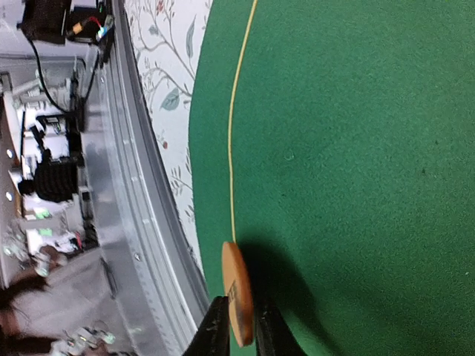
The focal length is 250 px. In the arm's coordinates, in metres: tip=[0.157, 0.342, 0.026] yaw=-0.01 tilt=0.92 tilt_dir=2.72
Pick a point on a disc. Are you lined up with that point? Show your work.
Disc: at (234, 271)
Spot straight below the gripper: (242, 305)
Error right in the image: about -0.003 m
Error up in the image: about 0.015 m
Image right, in the arm's axes = (cos(yaw), sin(yaw)) = (cos(-0.01), sin(-0.01)) = (1.000, -0.010)
Image up, in the arm's axes = (-sin(yaw), cos(yaw)) = (0.010, 1.000)
Move = error right * image right + error up * image up = -0.003 * (1.000, -0.010) + 0.015 * (0.010, 1.000) = (-0.003, 0.015) m
Goal = tip + move = (0.157, 0.342) + (-0.003, 0.015) = (0.154, 0.357) m
Length of the move = sqrt((-0.003)^2 + 0.015^2) = 0.015 m
Lined up (within 0.02 m)? 0.015 < 0.02, so yes
